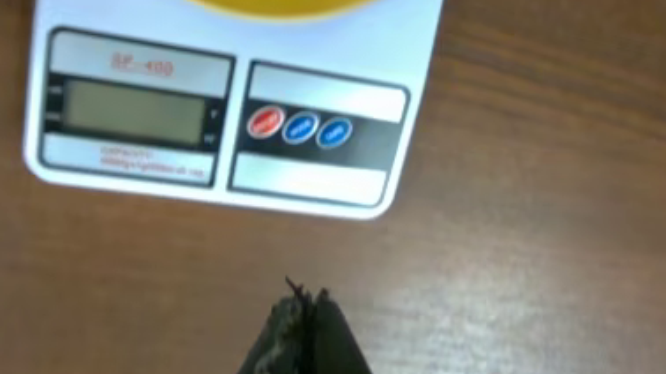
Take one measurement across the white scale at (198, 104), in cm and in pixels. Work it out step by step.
Real size ≈ 15.2 cm
Edges: (33, 20), (422, 90)
Size in the image = √((422 − 33)² + (90 − 20)²) = 395 px
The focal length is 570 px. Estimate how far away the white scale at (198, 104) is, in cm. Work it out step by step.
Distance from the camera = focal length × real size ÷ size in the image = 570 × 15.2 ÷ 395 = 21.9 cm
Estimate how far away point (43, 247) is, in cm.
24.2
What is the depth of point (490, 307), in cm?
29.3
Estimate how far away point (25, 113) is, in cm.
23.0
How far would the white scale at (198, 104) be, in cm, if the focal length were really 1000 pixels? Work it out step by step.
Distance from the camera = focal length × real size ÷ size in the image = 1000 × 15.2 ÷ 395 = 38.5 cm
